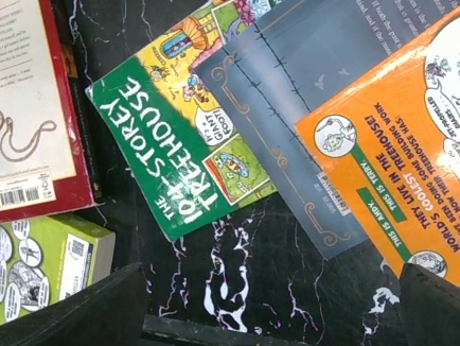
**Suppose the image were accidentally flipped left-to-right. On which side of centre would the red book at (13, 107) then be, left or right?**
Right.

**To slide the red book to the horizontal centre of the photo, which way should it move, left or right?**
Right.

